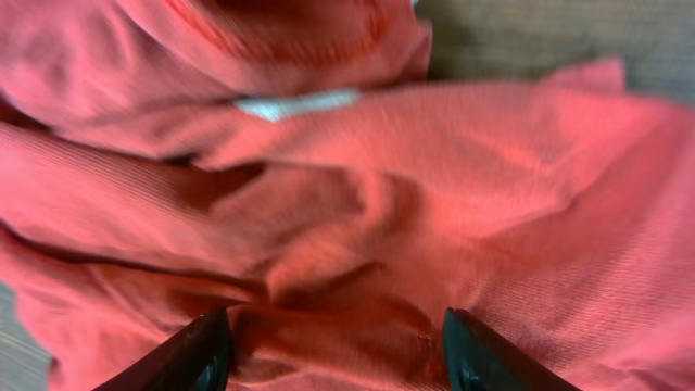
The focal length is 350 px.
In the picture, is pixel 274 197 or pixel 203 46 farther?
pixel 274 197

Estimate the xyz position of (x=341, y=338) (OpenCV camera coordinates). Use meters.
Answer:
(-0.001, 0.040, 0.097)

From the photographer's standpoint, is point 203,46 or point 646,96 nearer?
point 203,46

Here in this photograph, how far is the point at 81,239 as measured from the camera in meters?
0.098

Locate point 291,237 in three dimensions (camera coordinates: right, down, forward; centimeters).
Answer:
(-1.4, 1.2, 9.6)

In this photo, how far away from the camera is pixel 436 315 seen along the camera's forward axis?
0.332 ft

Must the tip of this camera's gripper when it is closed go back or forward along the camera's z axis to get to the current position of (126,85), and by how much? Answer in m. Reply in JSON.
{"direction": "back", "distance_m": 0.018}

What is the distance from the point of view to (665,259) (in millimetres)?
87

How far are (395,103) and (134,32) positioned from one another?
57mm

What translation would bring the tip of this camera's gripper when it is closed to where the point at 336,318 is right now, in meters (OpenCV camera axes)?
(-0.002, 0.000, 0.005)

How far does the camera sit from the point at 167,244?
3.72 inches

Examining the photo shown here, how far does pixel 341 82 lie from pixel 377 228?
39 millimetres

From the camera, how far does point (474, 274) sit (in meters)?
0.099

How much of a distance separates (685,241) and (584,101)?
42 mm

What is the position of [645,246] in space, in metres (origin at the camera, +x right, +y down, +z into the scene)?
(0.075, 0.013, 0.087)

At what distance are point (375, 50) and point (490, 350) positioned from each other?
0.072m

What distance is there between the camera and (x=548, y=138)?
87mm

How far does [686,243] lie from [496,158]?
51mm

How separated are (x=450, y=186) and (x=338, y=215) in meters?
0.030

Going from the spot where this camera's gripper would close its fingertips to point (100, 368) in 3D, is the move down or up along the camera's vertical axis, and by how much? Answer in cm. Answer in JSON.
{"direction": "down", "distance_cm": 2.1}

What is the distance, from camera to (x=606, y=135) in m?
0.089

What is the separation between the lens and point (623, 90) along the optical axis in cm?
9.2

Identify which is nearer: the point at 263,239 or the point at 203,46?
the point at 203,46

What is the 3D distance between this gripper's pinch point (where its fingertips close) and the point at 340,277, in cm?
1.3

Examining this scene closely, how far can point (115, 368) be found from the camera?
4.31 inches
